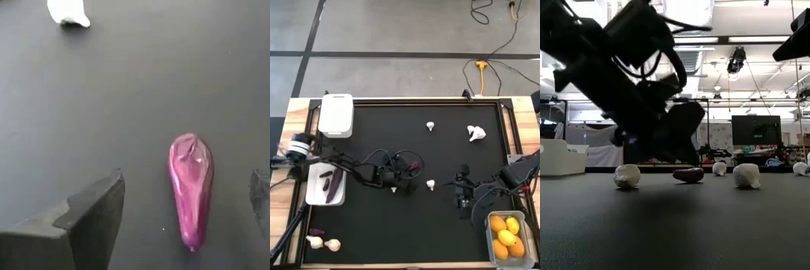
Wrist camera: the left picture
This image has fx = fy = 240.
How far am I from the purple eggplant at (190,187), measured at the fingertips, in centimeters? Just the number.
0.7

